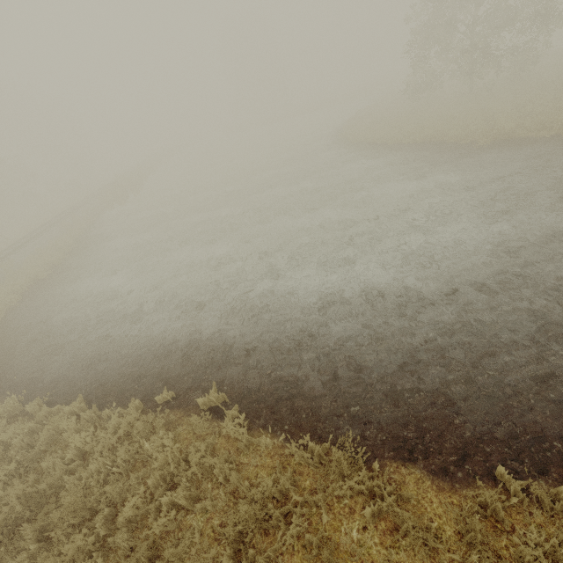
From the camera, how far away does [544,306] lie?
5750 millimetres

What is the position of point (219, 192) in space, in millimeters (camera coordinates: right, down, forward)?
(-4651, -6696, 21109)

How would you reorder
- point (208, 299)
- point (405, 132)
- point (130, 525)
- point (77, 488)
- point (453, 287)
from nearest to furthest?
point (130, 525), point (77, 488), point (453, 287), point (208, 299), point (405, 132)

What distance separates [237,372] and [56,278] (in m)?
14.3

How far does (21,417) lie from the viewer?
7.25 metres

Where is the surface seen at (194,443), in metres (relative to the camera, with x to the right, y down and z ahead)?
(-1.59, 2.98, 5.18)

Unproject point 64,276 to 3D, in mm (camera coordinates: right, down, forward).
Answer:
(-11669, -260, 15148)

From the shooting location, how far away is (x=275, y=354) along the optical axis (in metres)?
6.66

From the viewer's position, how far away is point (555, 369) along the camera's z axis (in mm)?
4711

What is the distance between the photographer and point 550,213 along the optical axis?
26.8 feet

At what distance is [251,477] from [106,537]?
8.04 feet

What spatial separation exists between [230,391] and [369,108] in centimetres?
3251

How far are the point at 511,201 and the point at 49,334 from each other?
16.8 metres

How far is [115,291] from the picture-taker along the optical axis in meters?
12.0

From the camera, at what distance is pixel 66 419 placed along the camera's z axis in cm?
640

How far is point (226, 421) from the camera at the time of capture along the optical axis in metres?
5.38

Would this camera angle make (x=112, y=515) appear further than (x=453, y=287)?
No

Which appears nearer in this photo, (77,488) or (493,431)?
(493,431)

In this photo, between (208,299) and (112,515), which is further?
(208,299)

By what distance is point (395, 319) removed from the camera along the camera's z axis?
656 cm

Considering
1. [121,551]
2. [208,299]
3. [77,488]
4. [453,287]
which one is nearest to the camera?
[121,551]

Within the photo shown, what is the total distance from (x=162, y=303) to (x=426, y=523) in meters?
9.27
